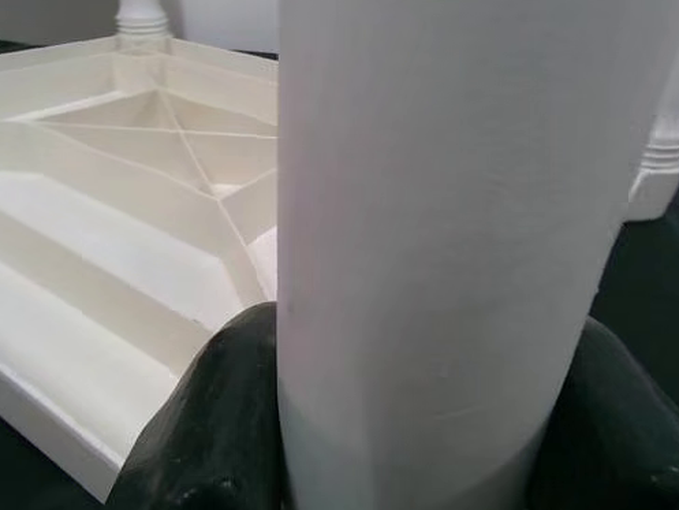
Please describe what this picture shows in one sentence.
A large, smooth, pale column-like object stands between two black gripper fingers, with what appears to be an upturned white table or stool with a ribbed underside behind it on a dark surface.
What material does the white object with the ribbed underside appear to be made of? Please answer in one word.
Plastic
Depth reading at the spot at pixel x=332, y=153? Measure in cm.
5.2 centimetres
How far is the leg at x=454, y=212 from me, looking through this camera? Measure in cm.
5.0 centimetres
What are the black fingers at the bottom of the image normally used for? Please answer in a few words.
Gripping and holding objects
